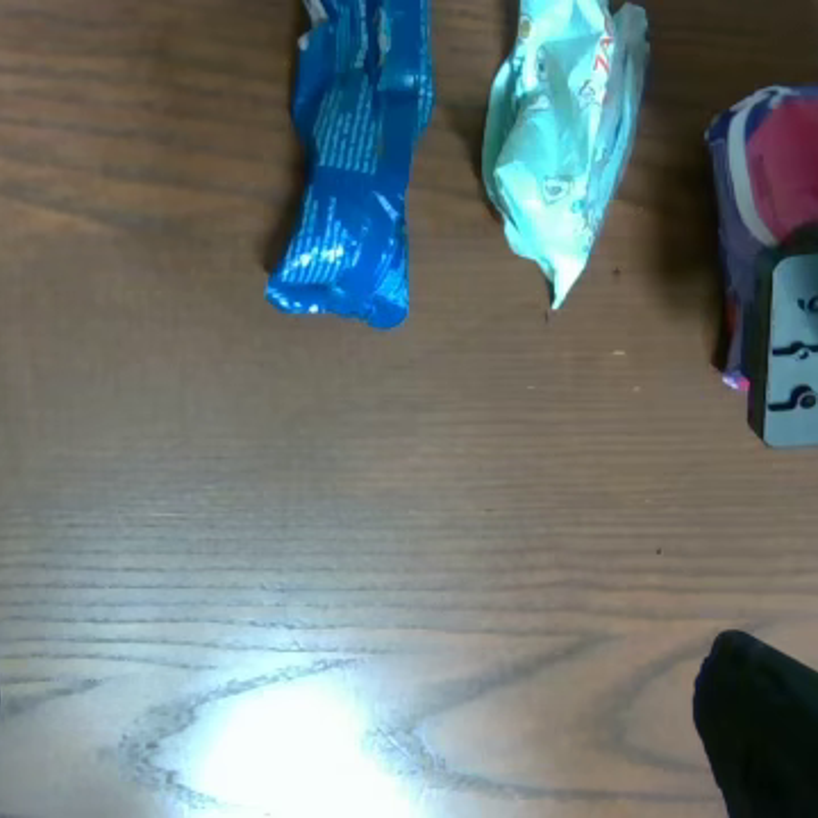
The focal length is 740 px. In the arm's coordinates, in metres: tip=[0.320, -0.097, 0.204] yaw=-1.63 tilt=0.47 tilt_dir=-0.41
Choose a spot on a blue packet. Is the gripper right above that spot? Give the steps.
Blue packet: pixel (364, 64)
Spot straight below the gripper: (252, 483)
Error right in the picture ≈ 0.039 m
Error up in the picture ≈ 0.161 m
Picture right, in the arm's axes = (cos(yaw), sin(yaw)) = (cos(-1.63), sin(-1.63)) = (-0.059, -0.998)
Picture up, in the arm's axes = (-sin(yaw), cos(yaw)) = (0.998, -0.059)
Move = error right × picture right + error up × picture up = 0.039 × (-0.059, -0.998) + 0.161 × (0.998, -0.059) = (0.158, -0.048) m
Goal = tip + move = (0.320, -0.097) + (0.158, -0.048) = (0.478, -0.145) m
Distance to move = √(0.158² + (-0.048)²) = 0.165 m
Lined up (within 0.02 m)? 0.165 ≥ 0.02, so no
